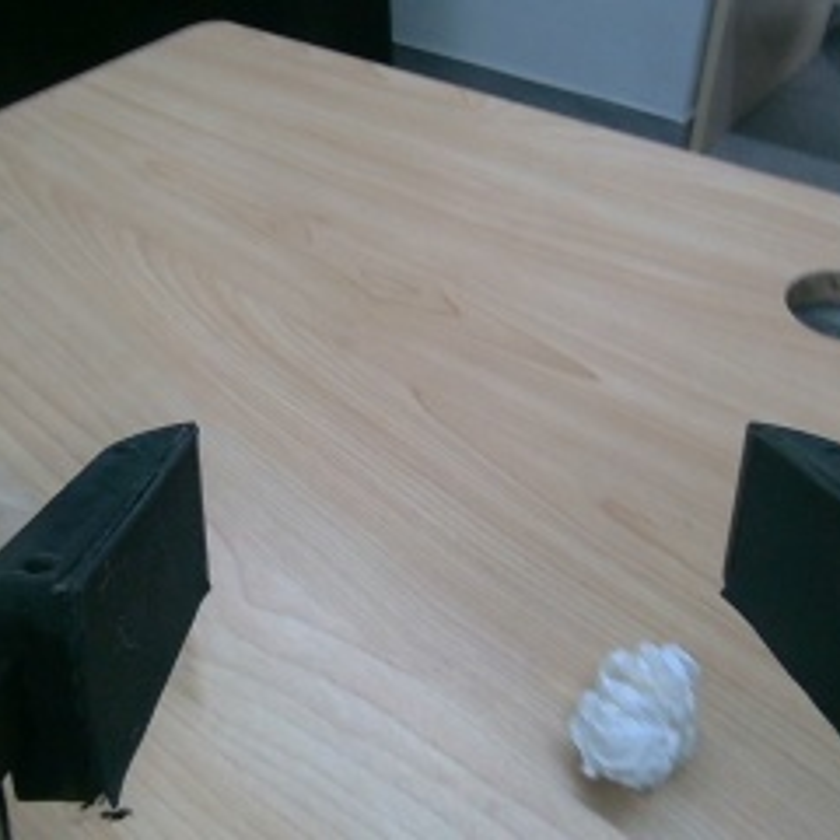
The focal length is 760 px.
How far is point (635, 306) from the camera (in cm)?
34.2
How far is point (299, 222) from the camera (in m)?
0.414
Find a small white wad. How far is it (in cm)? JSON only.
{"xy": [635, 715], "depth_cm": 19.3}
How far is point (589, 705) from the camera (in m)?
0.207
